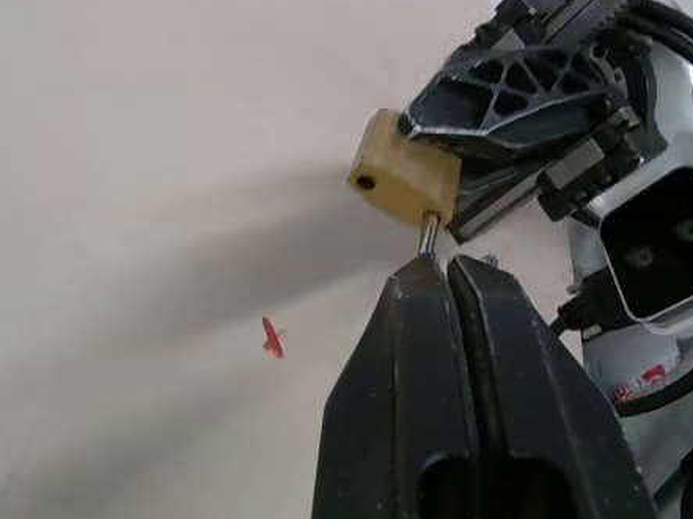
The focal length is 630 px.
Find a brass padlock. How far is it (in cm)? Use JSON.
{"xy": [407, 178], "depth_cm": 12.6}
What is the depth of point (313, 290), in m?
0.24
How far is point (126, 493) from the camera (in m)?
0.16
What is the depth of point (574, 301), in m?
0.21
